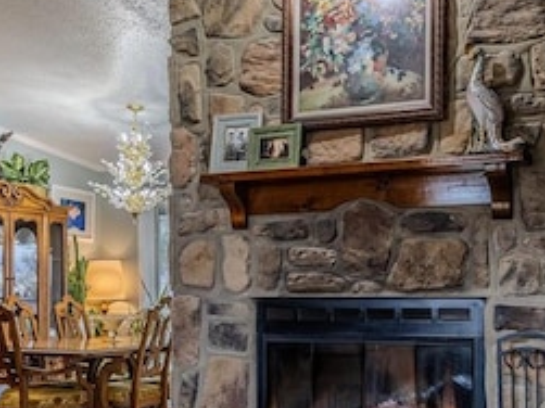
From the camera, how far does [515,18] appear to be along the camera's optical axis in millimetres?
3020

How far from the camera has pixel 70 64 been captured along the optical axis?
5.39 m

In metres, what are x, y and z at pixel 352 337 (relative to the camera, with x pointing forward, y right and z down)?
(3.14, 0.32, 0.53)

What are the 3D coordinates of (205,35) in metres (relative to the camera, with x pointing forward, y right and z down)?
(3.63, -0.29, -0.72)

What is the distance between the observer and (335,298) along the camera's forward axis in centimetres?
321

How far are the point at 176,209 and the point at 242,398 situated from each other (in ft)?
2.85

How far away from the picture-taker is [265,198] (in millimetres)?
3339

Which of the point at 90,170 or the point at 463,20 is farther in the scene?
the point at 90,170

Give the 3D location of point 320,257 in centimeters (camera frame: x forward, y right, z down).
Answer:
(325, 19, 22)

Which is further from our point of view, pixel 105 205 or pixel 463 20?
pixel 105 205

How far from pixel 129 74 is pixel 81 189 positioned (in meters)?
2.85

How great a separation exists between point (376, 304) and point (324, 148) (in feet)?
2.20

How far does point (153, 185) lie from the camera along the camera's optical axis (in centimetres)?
711

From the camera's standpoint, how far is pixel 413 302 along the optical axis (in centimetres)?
306

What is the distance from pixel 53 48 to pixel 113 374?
205 cm

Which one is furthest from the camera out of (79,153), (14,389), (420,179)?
(79,153)

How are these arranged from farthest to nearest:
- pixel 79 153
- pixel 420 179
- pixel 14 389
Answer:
pixel 79 153
pixel 14 389
pixel 420 179

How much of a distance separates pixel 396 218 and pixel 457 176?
294 millimetres

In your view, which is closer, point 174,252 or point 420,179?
point 420,179

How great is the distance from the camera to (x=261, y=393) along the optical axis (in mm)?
3301

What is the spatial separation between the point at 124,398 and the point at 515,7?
132 inches

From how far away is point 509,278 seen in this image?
2.92 meters

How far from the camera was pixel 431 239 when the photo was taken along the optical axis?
306cm
